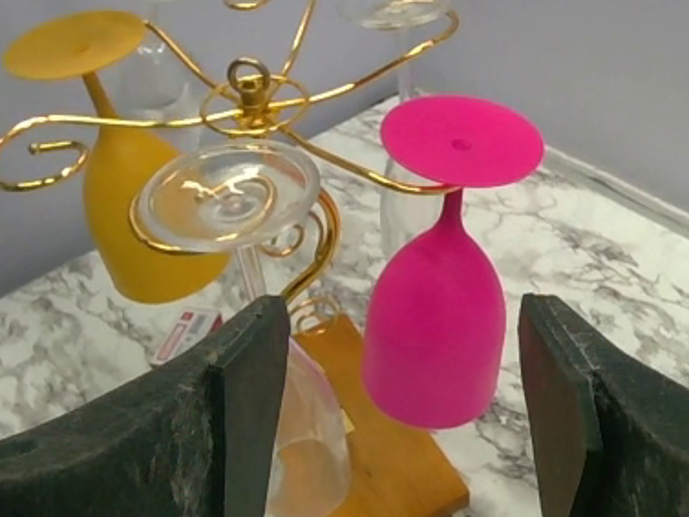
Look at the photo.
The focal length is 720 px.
The camera is separated from the spot at pixel (318, 466) by forty-one centimetres.
The distance separating the spot at pixel (508, 400) and the spot at pixel (318, 466) is roughly twenty-four centimetres.
Measured from the camera, the spot at pixel (545, 8) is seventy-seven centimetres away.
Between the spot at pixel (508, 238) and the spot at pixel (154, 287), the one closer to the camera is the spot at pixel (154, 287).
Going straight from the spot at pixel (508, 238) to the spot at pixel (545, 8) covers twenty-six centimetres.
